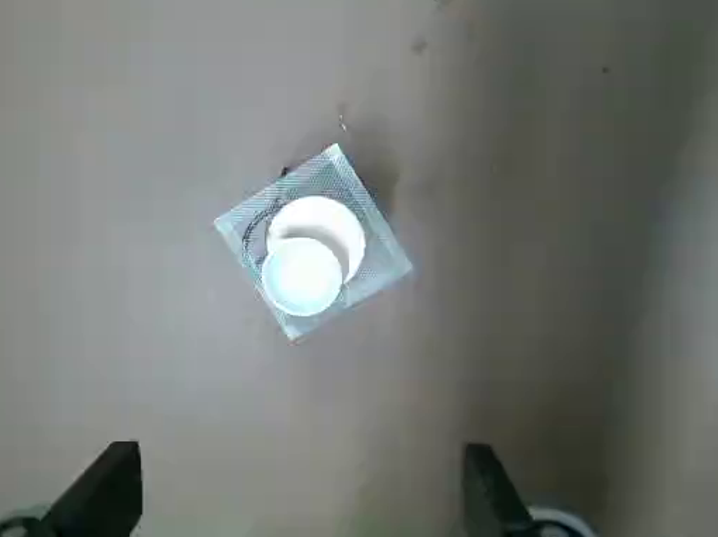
- little square stand position in the image: (378, 267)
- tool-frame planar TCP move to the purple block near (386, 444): Not in the image
